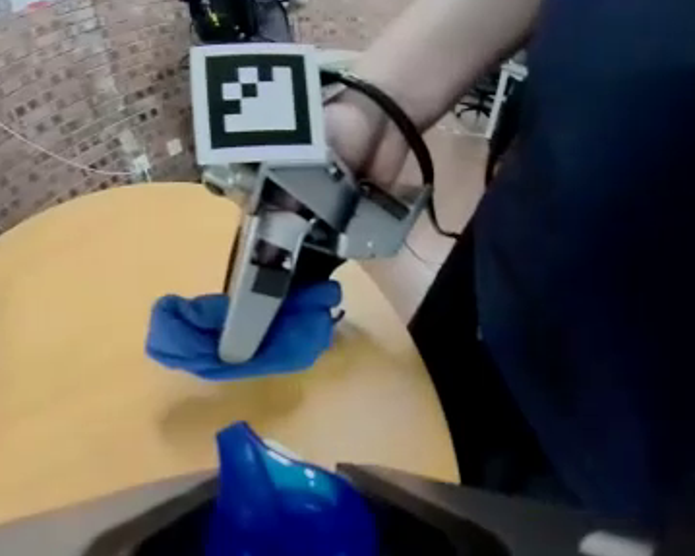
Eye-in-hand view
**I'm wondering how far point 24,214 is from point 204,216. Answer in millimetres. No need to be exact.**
1358 mm

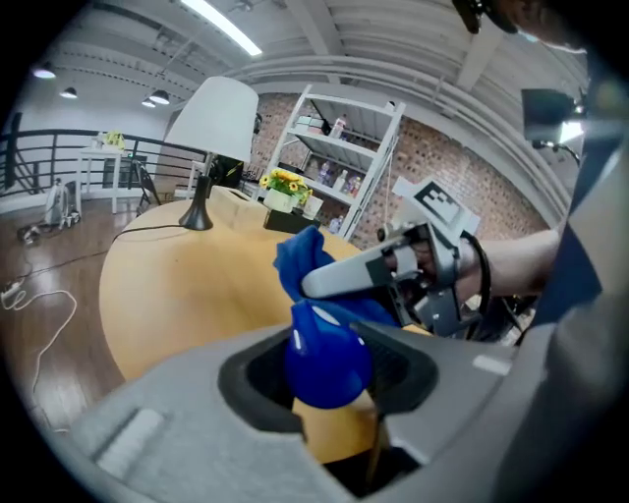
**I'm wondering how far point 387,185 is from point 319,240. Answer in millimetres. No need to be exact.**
1753 mm

